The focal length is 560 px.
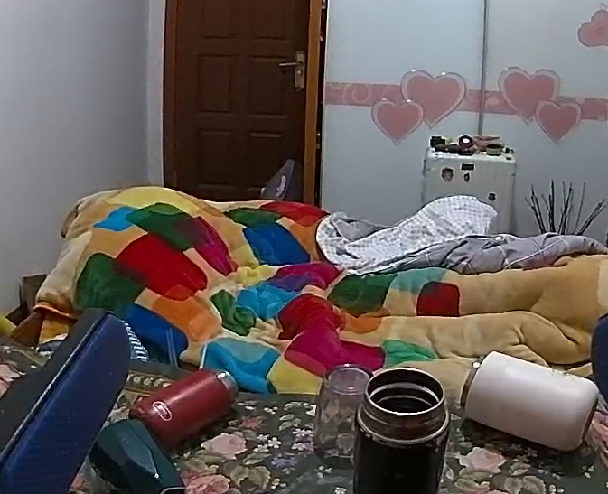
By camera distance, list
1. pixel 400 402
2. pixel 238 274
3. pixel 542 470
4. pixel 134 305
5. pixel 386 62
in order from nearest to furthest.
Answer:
pixel 400 402
pixel 542 470
pixel 134 305
pixel 238 274
pixel 386 62

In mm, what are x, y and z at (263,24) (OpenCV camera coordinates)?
(-240, -1211, 2884)

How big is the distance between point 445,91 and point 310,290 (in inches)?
61.01

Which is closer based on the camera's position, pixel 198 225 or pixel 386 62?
pixel 198 225

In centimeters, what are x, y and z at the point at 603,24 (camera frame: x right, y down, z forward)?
(135.7, -97.6, 210.5)

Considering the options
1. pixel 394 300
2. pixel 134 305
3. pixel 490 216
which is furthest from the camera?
pixel 490 216

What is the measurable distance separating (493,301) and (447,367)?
0.654 feet

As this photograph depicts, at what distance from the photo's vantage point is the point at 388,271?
118.1 centimetres

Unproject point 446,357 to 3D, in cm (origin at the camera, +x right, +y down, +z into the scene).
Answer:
(24.2, 19.6, 93.1)

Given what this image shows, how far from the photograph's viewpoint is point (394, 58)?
229.9 centimetres

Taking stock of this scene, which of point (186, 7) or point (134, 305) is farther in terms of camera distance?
point (186, 7)

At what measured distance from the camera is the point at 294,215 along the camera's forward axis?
144.4cm

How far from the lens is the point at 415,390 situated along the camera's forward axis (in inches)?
14.05

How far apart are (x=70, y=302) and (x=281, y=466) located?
2.169ft

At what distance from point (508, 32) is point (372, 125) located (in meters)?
0.738

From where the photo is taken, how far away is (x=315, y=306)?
1.018 m

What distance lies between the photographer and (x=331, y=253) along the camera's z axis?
4.377ft

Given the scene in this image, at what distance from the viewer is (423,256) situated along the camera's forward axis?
1.166m

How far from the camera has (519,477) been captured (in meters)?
0.515

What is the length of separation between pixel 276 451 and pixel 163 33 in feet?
9.432

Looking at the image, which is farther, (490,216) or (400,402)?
(490,216)

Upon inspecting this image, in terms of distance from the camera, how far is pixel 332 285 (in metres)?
1.153

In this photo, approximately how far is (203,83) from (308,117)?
37.59 inches
